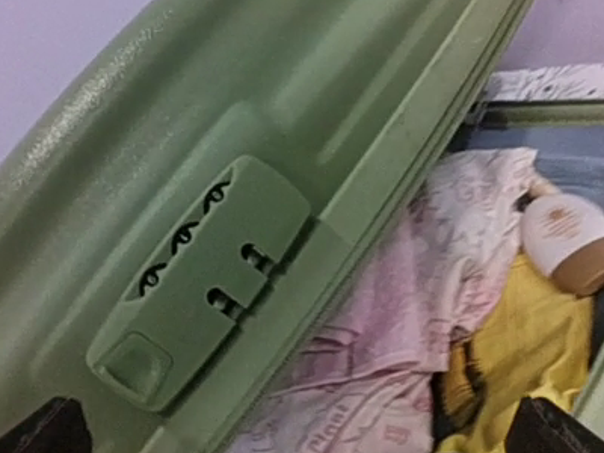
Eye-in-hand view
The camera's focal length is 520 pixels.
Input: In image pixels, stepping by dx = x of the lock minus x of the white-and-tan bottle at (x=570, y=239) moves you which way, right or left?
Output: left
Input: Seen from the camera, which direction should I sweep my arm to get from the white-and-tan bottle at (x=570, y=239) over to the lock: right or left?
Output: left
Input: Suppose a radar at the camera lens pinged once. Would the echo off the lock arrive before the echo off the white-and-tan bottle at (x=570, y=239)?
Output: yes
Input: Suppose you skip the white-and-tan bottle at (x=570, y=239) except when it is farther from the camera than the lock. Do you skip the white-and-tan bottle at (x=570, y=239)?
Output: no
